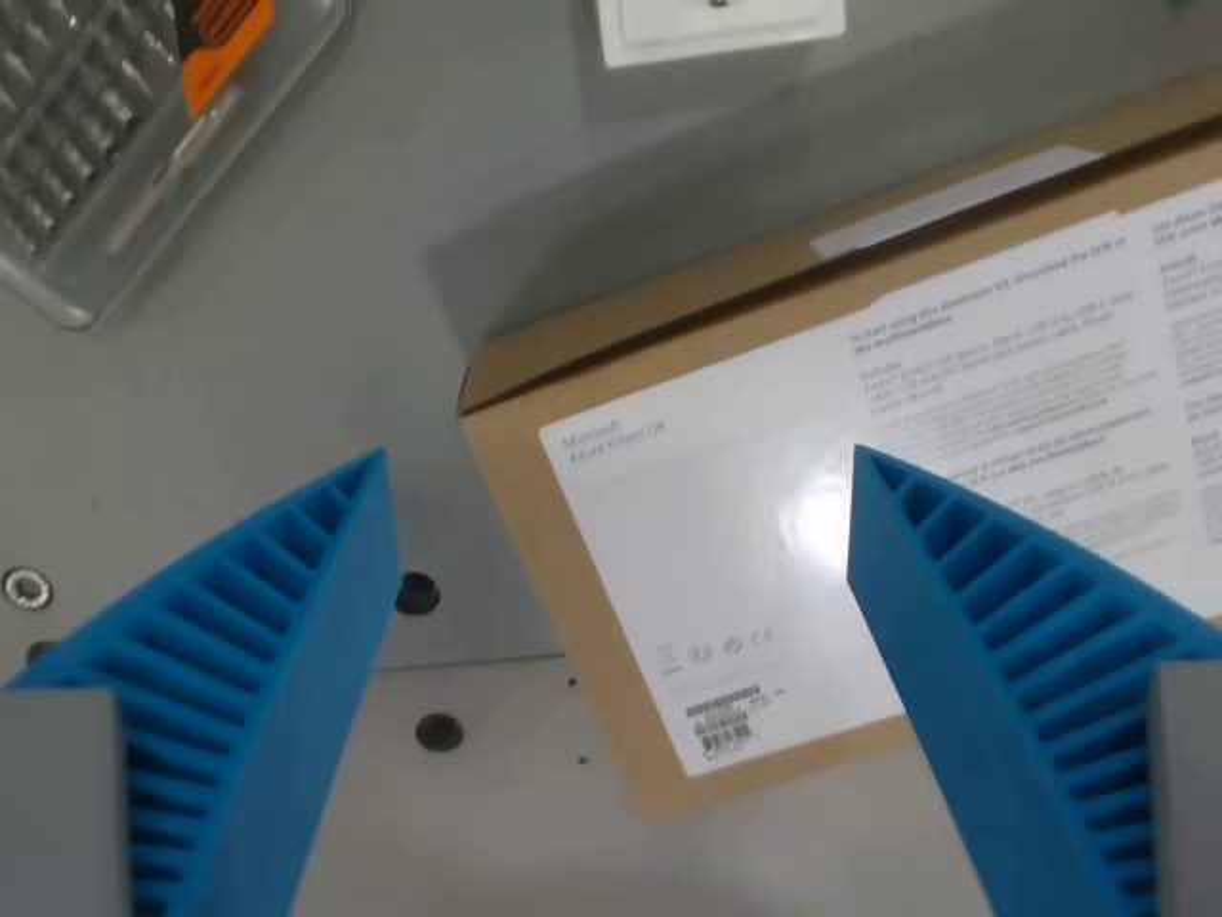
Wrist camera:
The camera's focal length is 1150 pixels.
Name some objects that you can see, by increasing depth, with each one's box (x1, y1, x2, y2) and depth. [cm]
brown cardboard box: [462, 128, 1222, 818]; 31.4 cm
screwdriver bit: [0, 44, 36, 92]; 31.6 cm
screwdriver bit: [95, 31, 155, 97]; 31.6 cm
screwdriver bit: [78, 61, 139, 132]; 32.0 cm
screwdriver bit: [61, 92, 120, 159]; 32.3 cm
screwdriver bit: [36, 118, 97, 185]; 32.6 cm
clear plastic case: [0, 0, 349, 329]; 32.8 cm
screwdriver bit: [17, 143, 78, 208]; 32.9 cm
screwdriver bit: [0, 166, 57, 235]; 33.4 cm
screwdriver bit: [0, 208, 40, 258]; 33.6 cm
silver screw: [2, 567, 53, 611]; 40.8 cm
black screw: [395, 571, 441, 617]; 41.2 cm
black screw: [414, 713, 464, 753]; 43.8 cm

